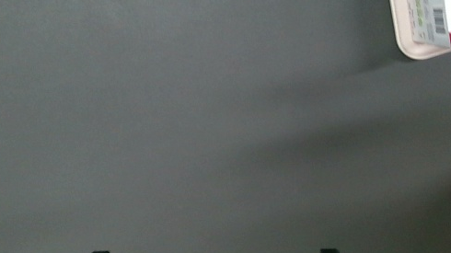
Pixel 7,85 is 0 millimetres above the table.
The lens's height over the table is 450 millimetres.
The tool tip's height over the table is 312 millimetres.
